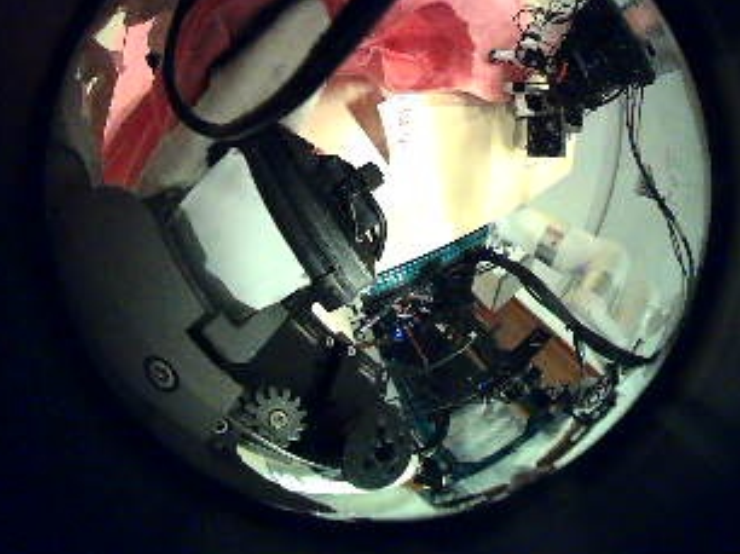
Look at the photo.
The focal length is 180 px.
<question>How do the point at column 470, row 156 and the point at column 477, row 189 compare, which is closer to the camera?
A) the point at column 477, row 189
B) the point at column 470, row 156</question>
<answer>B</answer>
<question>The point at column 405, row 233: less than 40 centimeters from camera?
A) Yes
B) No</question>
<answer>A</answer>
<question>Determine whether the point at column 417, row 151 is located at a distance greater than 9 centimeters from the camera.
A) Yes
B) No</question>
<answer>A</answer>
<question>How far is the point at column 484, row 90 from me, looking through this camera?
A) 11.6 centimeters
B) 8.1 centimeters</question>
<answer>A</answer>
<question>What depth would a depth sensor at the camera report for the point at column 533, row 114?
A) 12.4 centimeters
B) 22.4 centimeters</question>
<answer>A</answer>
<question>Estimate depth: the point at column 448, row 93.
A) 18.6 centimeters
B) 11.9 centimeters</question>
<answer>B</answer>
